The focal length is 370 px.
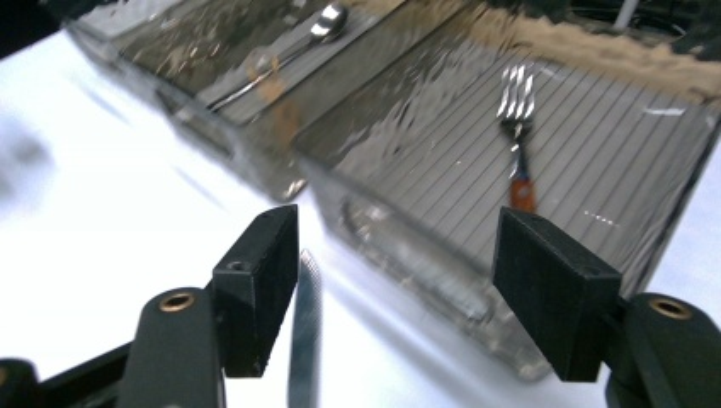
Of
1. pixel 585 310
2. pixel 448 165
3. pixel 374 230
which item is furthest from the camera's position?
pixel 448 165

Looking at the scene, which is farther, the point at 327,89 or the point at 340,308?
the point at 327,89

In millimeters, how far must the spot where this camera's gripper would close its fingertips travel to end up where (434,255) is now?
47

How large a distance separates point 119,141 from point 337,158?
236 millimetres

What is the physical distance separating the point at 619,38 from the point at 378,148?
0.203 metres

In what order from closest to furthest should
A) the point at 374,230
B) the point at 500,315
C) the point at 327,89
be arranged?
1. the point at 500,315
2. the point at 374,230
3. the point at 327,89

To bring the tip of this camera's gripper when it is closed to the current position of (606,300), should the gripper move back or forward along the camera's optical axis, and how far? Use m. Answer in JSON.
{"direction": "back", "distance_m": 0.045}

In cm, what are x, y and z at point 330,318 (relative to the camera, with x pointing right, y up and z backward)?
(-1.7, -6.5, -20.8)

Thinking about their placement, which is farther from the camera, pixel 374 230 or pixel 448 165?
pixel 448 165

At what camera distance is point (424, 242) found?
5.88 inches

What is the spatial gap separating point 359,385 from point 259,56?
309mm

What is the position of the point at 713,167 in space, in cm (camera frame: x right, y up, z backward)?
(22.1, 2.3, -23.0)

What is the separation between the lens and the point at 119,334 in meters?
0.221

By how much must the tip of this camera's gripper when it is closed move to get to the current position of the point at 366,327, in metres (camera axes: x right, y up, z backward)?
(-0.005, -0.061, -0.091)

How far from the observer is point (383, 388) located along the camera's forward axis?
184 millimetres

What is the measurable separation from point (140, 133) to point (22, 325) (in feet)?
0.574

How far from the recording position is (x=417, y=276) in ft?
0.594

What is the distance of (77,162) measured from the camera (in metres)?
0.326

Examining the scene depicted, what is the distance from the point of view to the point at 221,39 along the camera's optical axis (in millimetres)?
324

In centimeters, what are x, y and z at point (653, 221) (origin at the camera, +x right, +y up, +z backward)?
(16.9, -1.0, -21.1)

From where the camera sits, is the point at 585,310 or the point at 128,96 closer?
the point at 585,310

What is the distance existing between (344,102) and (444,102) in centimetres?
12.0

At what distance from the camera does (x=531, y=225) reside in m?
0.087

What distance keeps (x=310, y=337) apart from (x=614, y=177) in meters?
0.213

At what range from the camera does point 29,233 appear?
0.926ft

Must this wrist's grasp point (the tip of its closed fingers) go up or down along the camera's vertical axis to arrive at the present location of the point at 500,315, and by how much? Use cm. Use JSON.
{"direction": "down", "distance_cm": 3.8}

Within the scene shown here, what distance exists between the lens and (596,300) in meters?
0.067
